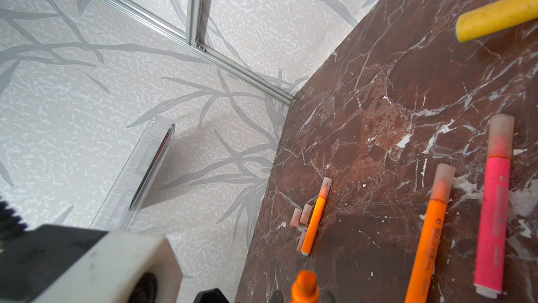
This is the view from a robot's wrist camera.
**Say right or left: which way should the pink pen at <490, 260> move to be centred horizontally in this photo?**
left

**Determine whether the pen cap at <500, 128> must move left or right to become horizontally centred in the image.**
left

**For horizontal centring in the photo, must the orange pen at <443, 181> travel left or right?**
left

